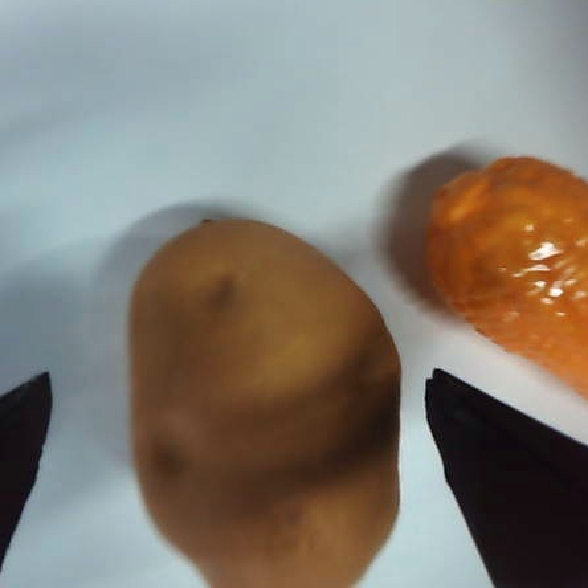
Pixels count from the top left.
Query: which is farther from the gripper fingertips, the orange corn or the white plate at [29, 114]?
Result: The white plate.
Query: If the robot picked up the tan potato, which horizontal direction would it need to carry it to reach the orange corn?
Result: Right.
Query: If the tan potato is your reference, is the orange corn up or down in this image?
Result: Up.
